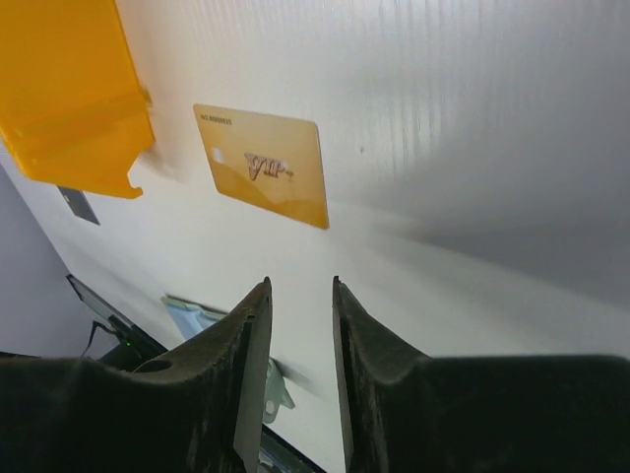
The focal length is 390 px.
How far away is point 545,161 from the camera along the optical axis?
11.0 cm

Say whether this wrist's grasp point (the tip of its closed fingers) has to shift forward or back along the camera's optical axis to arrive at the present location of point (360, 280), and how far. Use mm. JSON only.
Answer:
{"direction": "forward", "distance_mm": 43}

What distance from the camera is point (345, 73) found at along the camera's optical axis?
13.7 centimetres

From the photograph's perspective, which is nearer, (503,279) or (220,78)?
(503,279)

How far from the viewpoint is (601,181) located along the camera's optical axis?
0.340 feet

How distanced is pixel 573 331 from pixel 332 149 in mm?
111

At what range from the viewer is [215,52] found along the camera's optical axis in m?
0.173

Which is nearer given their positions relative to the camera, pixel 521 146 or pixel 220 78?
pixel 521 146

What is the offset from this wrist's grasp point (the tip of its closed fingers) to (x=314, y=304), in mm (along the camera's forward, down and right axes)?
(83, 20, 4)

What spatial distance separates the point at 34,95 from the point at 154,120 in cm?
6.7

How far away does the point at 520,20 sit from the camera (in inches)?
3.80

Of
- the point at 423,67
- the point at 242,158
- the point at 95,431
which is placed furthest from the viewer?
the point at 242,158

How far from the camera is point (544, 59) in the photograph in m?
0.098

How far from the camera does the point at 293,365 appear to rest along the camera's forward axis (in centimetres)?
29.9

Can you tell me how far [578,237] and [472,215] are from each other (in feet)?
0.105

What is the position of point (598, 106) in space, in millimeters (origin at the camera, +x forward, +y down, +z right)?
(96, -33, 70)

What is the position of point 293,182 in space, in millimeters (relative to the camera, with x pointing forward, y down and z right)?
(186, -27, -11)

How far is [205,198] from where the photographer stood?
0.823 ft

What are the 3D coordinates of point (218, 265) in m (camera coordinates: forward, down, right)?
(0.292, 0.020, -0.075)

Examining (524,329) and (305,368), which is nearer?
(524,329)

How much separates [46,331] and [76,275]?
0.190m

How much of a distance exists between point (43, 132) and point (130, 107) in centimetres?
4.7

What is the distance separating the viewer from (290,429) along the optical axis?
391 mm

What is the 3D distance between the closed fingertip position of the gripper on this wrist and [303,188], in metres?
0.055

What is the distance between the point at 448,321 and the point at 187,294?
27.5cm

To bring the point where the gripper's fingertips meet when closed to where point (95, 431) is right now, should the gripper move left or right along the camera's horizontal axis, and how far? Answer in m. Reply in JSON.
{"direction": "left", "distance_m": 0.016}

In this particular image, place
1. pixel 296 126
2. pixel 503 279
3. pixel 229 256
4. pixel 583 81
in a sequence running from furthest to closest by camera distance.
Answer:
1. pixel 229 256
2. pixel 296 126
3. pixel 503 279
4. pixel 583 81
